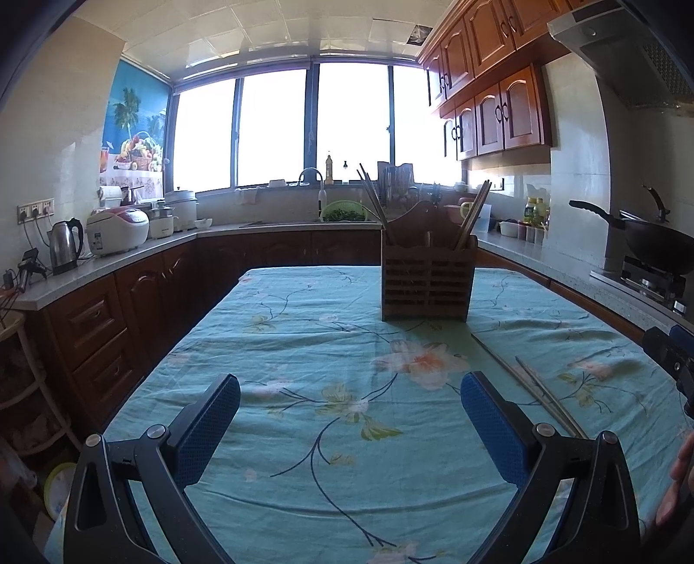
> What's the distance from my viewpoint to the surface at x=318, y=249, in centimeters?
159.8 centimeters or so.
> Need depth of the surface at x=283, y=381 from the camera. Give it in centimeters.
About 30.3 centimeters from the camera.
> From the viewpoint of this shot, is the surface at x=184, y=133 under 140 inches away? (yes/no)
yes
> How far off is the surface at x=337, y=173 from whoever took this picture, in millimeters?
About 2195 millimeters.
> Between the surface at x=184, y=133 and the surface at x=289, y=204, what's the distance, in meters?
It's about 1.310 meters.
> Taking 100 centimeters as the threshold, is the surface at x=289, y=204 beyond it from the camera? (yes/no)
yes
